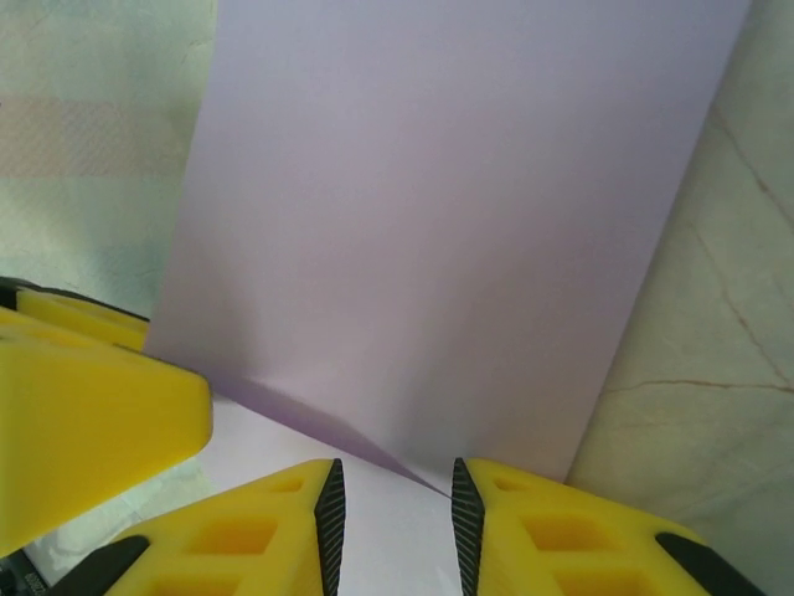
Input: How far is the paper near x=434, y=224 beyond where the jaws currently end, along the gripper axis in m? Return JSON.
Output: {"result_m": 0.014}
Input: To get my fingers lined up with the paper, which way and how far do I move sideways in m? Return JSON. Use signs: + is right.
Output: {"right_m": 0.006}
